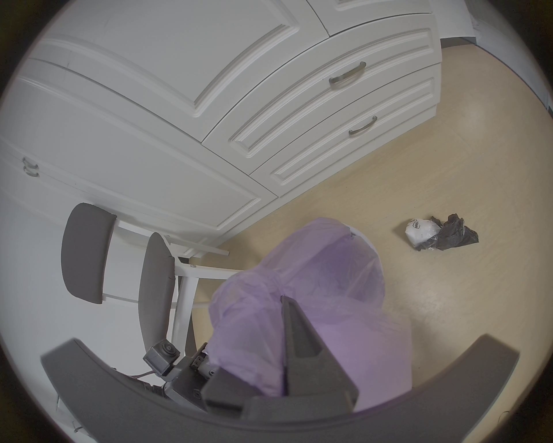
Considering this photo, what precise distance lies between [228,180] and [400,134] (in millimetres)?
702

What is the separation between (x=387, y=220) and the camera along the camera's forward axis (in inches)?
16.66

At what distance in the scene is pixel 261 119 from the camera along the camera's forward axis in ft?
1.08

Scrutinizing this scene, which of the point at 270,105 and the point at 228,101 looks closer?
the point at 228,101

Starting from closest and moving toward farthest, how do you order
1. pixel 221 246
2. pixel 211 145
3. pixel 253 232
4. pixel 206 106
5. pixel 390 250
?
pixel 206 106
pixel 211 145
pixel 390 250
pixel 253 232
pixel 221 246

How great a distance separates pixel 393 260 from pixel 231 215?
64.5 cm

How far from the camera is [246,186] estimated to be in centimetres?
52.6

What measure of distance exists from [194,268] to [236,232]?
487 millimetres

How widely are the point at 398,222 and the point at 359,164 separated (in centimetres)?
27.1

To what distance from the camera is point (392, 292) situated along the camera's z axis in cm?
35.5

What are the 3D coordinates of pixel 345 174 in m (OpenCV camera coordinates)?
(0.282, -0.194, 0.556)

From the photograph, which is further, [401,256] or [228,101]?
[401,256]

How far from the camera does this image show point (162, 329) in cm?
24.6

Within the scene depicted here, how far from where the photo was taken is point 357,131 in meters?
0.39

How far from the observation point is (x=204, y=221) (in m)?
0.65

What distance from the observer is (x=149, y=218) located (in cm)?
51.5

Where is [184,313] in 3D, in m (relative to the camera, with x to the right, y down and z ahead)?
(-0.233, 0.230, 0.305)

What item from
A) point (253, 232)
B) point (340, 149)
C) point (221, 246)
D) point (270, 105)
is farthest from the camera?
point (221, 246)

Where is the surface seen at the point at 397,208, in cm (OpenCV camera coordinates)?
(40.1, -4.7, 41.2)

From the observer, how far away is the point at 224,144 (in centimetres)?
36.1

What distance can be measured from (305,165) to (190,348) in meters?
1.35

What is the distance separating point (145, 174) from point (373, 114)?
732mm
